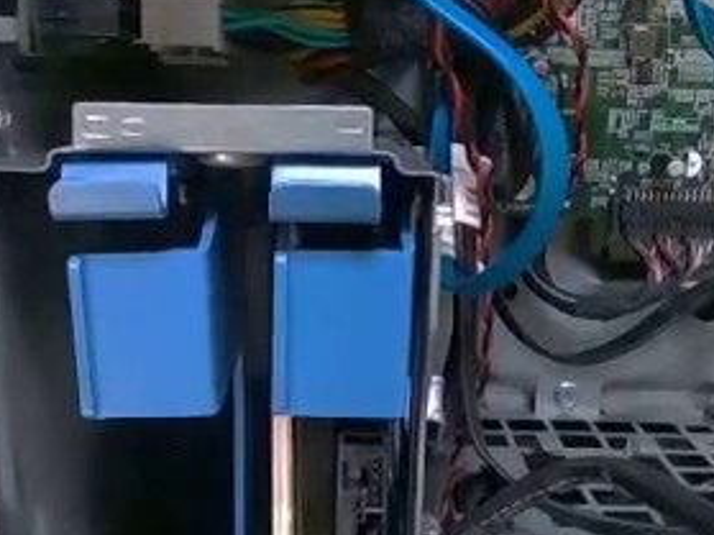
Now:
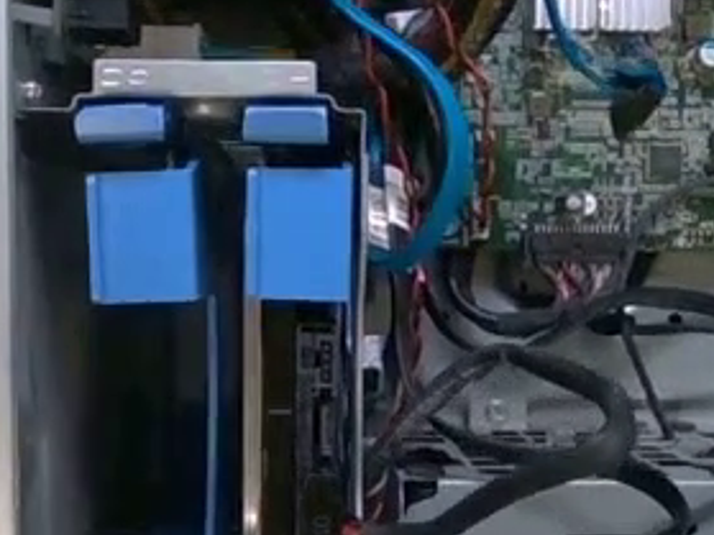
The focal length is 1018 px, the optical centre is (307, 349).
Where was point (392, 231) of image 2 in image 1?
[459, 231]
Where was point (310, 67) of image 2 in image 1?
[364, 114]
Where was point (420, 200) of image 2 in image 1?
[495, 188]
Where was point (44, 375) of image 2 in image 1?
[33, 462]
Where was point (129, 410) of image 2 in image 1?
hidden
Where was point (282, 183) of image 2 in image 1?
[321, 269]
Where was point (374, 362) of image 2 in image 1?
[433, 412]
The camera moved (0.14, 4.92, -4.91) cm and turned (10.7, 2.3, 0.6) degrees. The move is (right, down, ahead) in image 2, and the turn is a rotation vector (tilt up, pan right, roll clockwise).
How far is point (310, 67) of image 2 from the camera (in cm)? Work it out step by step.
In image 1: (364, 114)
Lens distortion: small
With the camera's turn undone = (364, 114) rotated by (-10.7, -2.3, -0.6) degrees = (321, 308)
Disparity in y = 308 − 67 = 241 px
Pixels from centre = 308 − 349 = -41 px
Depth = (focal length × move down − pixels from centre × move ahead) / disparity = (1018 × 4.92 − (-41) × (-4.91)) / 241 = (5008.56 − 201.31) / 241 = 4807.25 / 241 = 19.9 cm
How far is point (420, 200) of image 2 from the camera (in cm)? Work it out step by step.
In image 1: (495, 188)
Lens distortion: small
With the camera's turn undone = (495, 188) rotated by (-10.7, -2.3, -0.6) degrees = (450, 378)
Disparity in y = 378 − 200 = 178 px
Pixels from centre = 378 − 349 = 29 px
Depth = (focal length × move down − pixels from centre × move ahead) / disparity = (1018 × 4.92 − 29 × (-4.91)) / 178 = (5008.56 − (-142.39)) / 178 = 5150.95 / 178 = 28.9 cm
